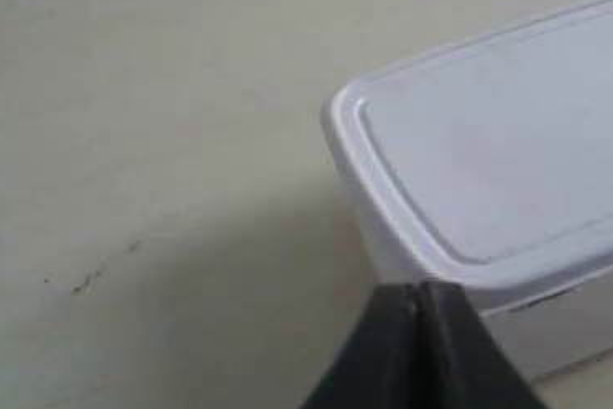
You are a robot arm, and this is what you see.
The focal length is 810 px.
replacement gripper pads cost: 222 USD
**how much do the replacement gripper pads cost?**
The replacement gripper pads cost 222 USD.

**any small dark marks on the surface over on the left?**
Yes, there are a few small dark marks on the left side of the surface.

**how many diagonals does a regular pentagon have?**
Five diagonals

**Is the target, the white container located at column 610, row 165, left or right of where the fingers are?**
right

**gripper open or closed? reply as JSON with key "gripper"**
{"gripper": "closed"}

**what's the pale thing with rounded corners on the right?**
It's a white plastic container with a lid on it.

